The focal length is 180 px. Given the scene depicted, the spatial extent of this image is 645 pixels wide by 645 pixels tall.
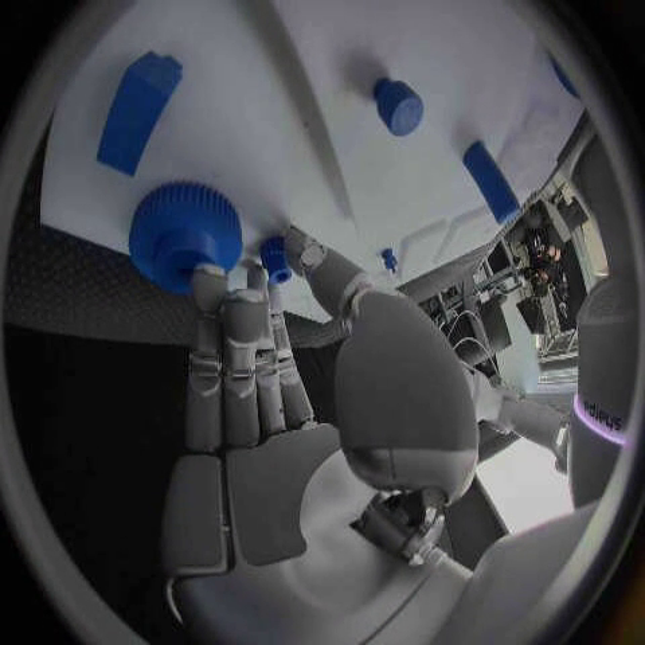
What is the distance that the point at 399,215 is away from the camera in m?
0.126

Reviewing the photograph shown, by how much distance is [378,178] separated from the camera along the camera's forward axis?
0.259 ft

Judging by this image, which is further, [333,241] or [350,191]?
[333,241]

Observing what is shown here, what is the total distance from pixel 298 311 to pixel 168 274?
192 mm

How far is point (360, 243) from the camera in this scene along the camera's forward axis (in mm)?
151

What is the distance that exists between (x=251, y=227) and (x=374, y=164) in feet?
0.235

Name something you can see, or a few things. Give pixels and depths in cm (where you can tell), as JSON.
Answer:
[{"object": "blue knurled knob", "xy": [186, 234], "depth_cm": 6.3}, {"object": "round peg", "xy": [398, 104]}, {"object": "blue block", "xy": [139, 109]}]

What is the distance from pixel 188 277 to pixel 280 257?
2.14 inches

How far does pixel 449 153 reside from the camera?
7.0 cm

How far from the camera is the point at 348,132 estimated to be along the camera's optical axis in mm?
53

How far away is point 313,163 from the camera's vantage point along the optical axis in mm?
74

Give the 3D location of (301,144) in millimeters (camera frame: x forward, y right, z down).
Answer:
(64, -7, -61)

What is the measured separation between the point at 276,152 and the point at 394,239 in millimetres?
135

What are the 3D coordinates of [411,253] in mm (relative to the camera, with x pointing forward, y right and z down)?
(185, 108, -62)

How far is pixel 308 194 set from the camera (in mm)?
90

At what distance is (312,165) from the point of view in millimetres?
75

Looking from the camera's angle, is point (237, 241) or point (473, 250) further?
point (473, 250)

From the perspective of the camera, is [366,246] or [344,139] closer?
[344,139]
